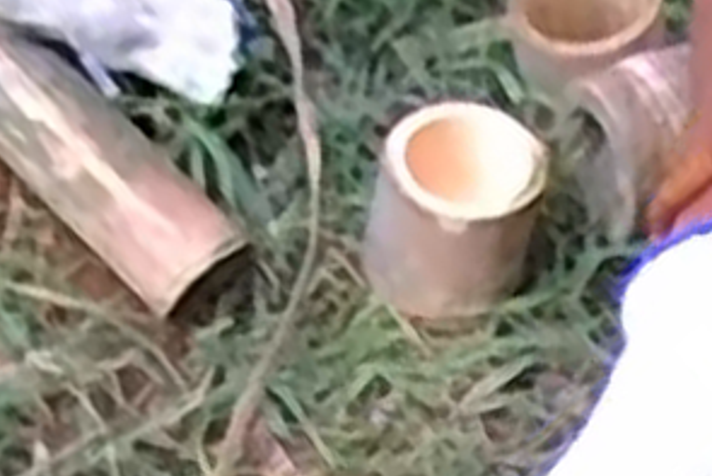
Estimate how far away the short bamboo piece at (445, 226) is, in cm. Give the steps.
Edge pixels: (455, 101), (455, 323)
True size ≈ 10.6 cm
Apparent size = 323 - 101 = 222 px
Focal length ≈ 1780 px
Depth = focal length * true size / apparent size = 1780 * 10.6 / 222 = 85.0 cm
